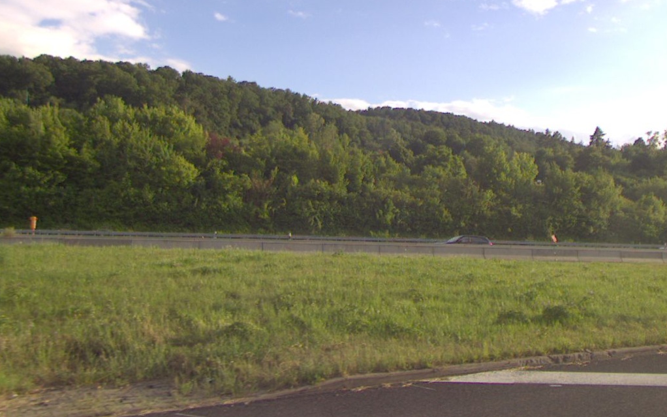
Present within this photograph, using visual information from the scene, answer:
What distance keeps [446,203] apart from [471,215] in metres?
3.47

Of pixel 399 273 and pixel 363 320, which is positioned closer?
pixel 363 320

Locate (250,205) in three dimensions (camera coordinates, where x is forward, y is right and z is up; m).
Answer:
(68.57, -8.81, 0.33)

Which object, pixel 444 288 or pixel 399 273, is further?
pixel 399 273

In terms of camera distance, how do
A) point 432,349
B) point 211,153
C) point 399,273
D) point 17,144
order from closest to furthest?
point 432,349
point 399,273
point 17,144
point 211,153

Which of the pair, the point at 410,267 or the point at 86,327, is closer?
the point at 86,327

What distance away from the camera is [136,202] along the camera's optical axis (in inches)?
2553

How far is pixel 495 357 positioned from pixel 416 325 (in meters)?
1.20

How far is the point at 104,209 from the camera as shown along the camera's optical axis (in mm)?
64422

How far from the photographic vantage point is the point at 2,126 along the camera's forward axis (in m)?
65.1

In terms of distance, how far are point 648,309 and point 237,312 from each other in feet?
19.8

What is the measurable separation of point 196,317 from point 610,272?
423 inches

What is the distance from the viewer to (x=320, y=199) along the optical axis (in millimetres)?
71236

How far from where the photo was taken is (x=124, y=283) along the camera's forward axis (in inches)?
373

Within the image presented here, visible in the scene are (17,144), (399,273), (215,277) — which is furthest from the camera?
(17,144)

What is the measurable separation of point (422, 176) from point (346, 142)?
33.5 feet

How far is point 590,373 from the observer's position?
6356mm

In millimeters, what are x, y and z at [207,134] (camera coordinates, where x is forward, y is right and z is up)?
(73731, -14303, 8143)

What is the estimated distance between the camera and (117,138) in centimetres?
7126

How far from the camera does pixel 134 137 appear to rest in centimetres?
6789

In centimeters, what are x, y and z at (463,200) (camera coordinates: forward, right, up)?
(7740, 1573, 90)

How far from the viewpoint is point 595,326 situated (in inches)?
326

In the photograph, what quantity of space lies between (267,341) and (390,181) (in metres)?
70.7
